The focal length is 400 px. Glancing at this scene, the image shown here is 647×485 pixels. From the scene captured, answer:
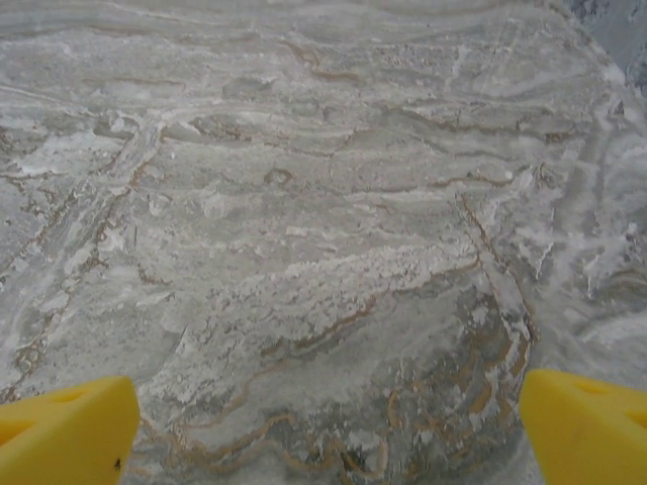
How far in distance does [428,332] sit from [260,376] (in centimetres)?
7.1

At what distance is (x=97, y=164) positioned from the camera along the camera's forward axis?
214 millimetres

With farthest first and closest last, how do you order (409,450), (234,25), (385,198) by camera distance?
(234,25) > (385,198) > (409,450)

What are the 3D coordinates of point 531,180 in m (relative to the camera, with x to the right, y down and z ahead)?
(0.110, -0.033, 0.210)

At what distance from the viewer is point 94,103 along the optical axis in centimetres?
24.0

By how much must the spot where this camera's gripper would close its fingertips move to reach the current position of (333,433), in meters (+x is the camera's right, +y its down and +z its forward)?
(0.002, 0.035, 0.052)

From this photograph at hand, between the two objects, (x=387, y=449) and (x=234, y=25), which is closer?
(x=387, y=449)

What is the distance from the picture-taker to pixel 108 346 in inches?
6.39

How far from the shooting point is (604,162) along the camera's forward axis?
217mm

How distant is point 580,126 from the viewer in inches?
9.12

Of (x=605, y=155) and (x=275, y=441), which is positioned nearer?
(x=275, y=441)

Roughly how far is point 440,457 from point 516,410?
1.38 inches

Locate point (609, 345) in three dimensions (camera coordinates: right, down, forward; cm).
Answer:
(11.9, 4.3, 16.3)

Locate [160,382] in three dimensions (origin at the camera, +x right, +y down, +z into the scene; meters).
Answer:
(-0.065, 0.055, 0.155)

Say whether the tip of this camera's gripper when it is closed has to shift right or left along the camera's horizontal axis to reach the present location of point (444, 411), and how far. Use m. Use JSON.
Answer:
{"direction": "right", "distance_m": 0.044}

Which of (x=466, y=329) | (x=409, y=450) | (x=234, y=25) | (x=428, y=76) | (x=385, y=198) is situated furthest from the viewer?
(x=234, y=25)

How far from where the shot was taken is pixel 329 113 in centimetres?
23.6

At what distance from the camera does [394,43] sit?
0.27m

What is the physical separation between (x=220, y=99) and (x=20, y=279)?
14.4 centimetres

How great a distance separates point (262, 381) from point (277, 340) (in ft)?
0.06

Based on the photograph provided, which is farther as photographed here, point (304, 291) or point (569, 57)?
point (569, 57)

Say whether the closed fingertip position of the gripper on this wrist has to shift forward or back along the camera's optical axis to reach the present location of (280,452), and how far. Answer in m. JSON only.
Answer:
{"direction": "forward", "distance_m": 0.049}

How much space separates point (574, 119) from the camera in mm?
235

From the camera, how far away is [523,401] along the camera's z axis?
0.307 feet

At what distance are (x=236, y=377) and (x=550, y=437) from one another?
0.11 m

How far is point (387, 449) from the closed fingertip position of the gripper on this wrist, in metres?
0.07

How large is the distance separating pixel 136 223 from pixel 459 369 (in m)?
0.16
